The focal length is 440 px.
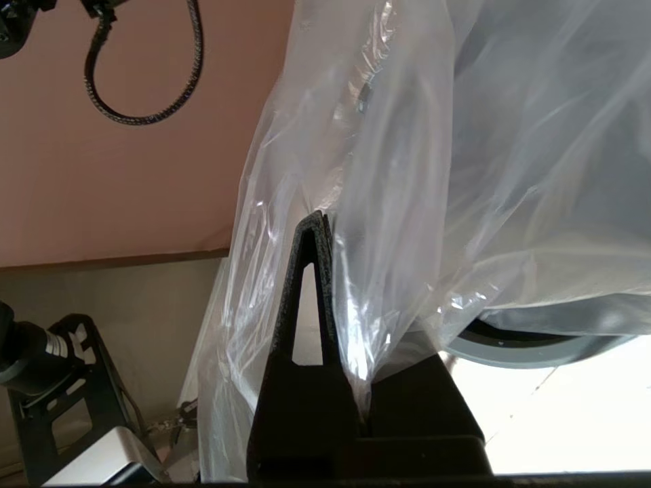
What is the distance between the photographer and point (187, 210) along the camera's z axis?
33.78 inches

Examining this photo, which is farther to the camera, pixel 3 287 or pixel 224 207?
pixel 224 207

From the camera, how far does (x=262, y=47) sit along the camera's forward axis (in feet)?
2.43

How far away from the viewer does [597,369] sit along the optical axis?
0.51m

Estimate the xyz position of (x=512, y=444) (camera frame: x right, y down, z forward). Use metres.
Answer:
(0.245, 0.264, 0.589)

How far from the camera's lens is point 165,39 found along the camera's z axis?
2.114 ft

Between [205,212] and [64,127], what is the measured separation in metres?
0.32

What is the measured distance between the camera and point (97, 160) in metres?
0.69

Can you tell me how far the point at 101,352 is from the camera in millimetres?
624

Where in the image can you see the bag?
[542,170]

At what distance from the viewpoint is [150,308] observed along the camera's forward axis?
1.00 metres

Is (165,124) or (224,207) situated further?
(224,207)

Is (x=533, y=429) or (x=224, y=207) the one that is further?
(x=224, y=207)

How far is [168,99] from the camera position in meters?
0.70

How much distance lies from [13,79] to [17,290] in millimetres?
367

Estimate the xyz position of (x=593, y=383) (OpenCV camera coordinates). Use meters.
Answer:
(0.305, 0.160, 0.514)

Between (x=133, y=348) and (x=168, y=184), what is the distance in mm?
467

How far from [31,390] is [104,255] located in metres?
0.29
